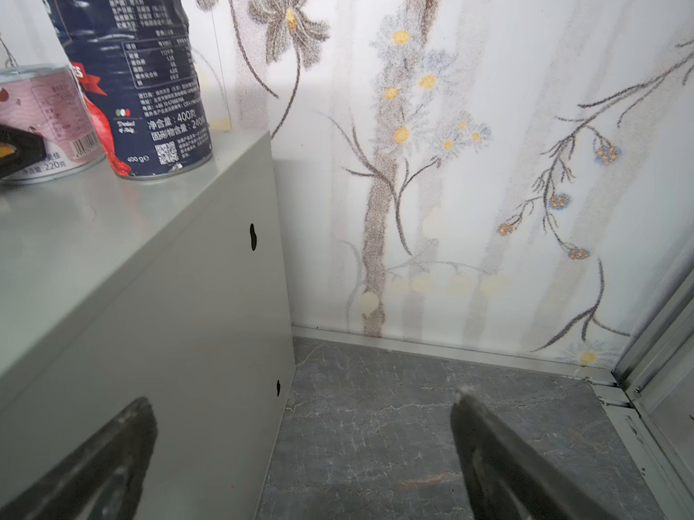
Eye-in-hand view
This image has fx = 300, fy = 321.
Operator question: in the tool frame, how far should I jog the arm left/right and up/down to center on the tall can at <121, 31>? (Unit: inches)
3.8 left, 4.4 up

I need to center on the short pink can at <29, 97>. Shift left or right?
left

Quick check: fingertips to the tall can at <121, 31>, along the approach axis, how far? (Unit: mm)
135

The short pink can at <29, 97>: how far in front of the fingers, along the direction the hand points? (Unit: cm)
14.8

